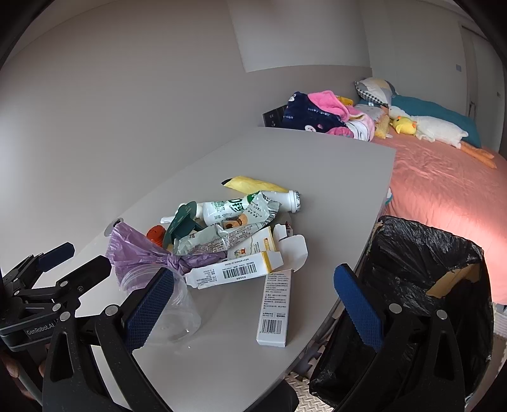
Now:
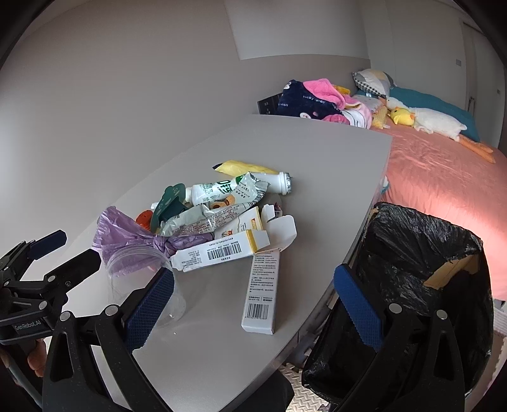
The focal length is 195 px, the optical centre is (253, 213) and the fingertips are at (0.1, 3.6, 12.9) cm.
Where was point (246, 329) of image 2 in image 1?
[260, 343]
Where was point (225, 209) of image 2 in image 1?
[238, 229]
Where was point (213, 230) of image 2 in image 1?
[226, 249]
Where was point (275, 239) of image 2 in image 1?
[287, 259]
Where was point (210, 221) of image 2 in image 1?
[224, 241]
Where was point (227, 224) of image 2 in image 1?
[240, 243]
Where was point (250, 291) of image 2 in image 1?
[264, 308]
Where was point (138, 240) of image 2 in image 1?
[151, 257]
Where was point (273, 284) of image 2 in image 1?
[285, 301]
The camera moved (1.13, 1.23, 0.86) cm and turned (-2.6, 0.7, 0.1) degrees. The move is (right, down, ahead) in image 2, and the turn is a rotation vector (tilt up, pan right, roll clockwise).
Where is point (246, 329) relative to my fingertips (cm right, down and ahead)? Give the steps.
In image 1: (260, 343)
Lens distortion: too large to triangulate
Depth by eye ≈ 15.4 cm
Right of the camera ≈ -0.7 cm
Down from the camera ≈ 10.5 cm
Offset = (right, down, depth) - fingertips = (-0.7, 10.5, 15.4) - (0.1, 3.6, 12.9) = (-0.8, 6.9, 2.5) cm
Is that point where the fingertips would close? no
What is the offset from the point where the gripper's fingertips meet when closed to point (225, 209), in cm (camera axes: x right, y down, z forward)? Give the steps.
In image 1: (238, 229)
Lens distortion: small
With the camera's turn undone = (238, 229) rotated by (2.6, -0.7, -0.1) degrees = (236, 220)
Disparity in x = 236 - 225 = 11 px
Pixels from centre = 236 - 253 = -17 px
Depth = (focal length × move right - pixels from centre × move ahead) / disparity = (195 × 1.13 - (-17) × 0.86) / 11 = (220.35 - (-14.62)) / 11 = 234.97 / 11 = 21.4 cm
Right of the camera = (x - centre x) × depth / focal length = (225 - 253) × 21.4 / 195 = -3.1 cm
Down from the camera = (y - centre y) × depth / focal length = (209 - 213) × 21.4 / 195 = -0.4 cm
Offset = (right, down, depth) - fingertips = (-3.1, -0.4, 21.4) - (0.1, 3.6, 12.9) = (-3.2, -4.0, 8.5) cm
Is that point where the fingertips would close? no
